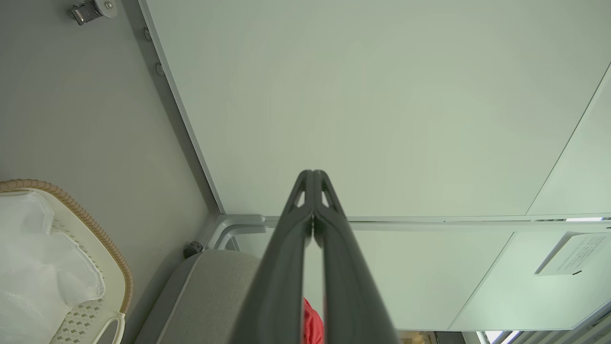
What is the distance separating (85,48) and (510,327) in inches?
89.51

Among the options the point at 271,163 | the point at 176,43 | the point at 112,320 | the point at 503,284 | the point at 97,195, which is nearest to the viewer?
the point at 112,320

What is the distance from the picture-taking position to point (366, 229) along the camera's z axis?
98.4cm

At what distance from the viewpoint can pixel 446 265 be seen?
42.90 inches

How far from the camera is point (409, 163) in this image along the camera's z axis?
2.592 ft

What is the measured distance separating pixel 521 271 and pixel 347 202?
37.13 inches

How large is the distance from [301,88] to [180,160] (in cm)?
51.9

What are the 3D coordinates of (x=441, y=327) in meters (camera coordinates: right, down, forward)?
(0.825, 0.893, 1.384)

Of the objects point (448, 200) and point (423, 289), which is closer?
point (448, 200)

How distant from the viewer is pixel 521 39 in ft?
1.791

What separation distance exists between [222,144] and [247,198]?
24.7cm

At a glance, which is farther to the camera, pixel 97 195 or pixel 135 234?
pixel 135 234

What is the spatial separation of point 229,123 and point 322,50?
14.27 inches

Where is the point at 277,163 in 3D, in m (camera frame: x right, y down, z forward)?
(-0.107, -0.068, 0.836)

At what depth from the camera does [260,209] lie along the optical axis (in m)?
0.972

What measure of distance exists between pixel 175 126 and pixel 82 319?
2.062 ft

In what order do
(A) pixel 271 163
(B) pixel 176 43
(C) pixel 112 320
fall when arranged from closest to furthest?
(C) pixel 112 320 < (B) pixel 176 43 < (A) pixel 271 163

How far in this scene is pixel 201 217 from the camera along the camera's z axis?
967mm

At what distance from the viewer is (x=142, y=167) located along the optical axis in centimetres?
66.8

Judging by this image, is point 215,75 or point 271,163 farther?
point 271,163

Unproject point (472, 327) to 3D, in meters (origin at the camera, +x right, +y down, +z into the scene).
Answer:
(1.007, 0.888, 1.357)

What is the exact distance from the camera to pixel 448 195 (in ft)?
2.805

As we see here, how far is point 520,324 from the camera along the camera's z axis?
1.349 m
